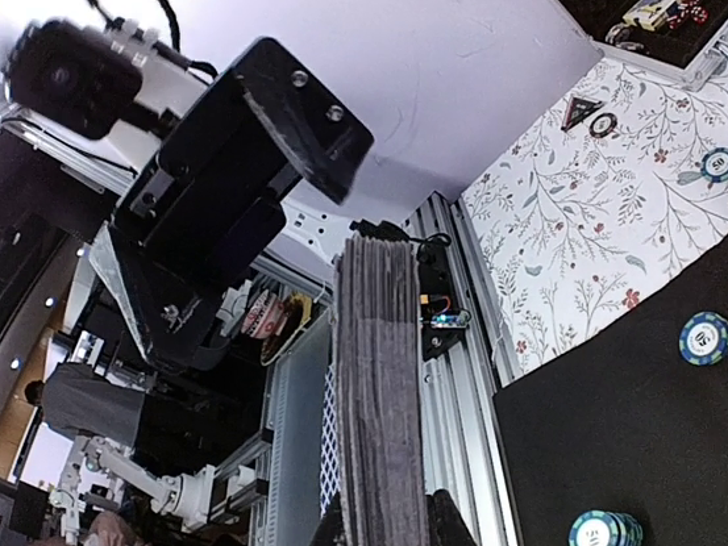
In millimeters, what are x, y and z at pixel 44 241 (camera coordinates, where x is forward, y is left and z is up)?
(4323, 3735, 379)

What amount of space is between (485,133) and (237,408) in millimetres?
3394

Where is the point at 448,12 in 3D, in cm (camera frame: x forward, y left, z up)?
(56.1, -11.6, 37.4)

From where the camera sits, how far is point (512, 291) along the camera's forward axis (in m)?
0.491

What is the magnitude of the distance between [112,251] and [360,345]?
0.409 ft

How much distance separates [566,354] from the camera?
37.7 centimetres

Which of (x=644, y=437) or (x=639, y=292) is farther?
(x=639, y=292)

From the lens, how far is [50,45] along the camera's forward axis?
0.122 m

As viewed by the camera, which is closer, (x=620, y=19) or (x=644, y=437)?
(x=644, y=437)

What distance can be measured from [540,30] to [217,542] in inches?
99.41

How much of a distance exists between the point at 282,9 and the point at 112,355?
3.518 m

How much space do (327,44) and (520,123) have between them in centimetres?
32.8

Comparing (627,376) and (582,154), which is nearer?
(627,376)

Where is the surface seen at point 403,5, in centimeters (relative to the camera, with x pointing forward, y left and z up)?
(55.8, -5.2, 37.9)

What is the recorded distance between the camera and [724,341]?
249mm

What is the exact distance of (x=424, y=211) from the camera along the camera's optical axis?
2.500ft

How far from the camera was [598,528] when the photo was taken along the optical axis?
24.9 centimetres

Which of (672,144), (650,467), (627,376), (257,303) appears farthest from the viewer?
(257,303)

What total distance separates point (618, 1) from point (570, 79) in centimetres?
15.3

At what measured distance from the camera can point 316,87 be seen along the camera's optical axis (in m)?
0.170

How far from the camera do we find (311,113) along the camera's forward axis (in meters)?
0.170

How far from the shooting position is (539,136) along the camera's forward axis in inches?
22.91

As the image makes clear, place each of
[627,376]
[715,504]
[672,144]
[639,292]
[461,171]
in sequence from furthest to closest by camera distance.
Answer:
1. [461,171]
2. [672,144]
3. [639,292]
4. [627,376]
5. [715,504]
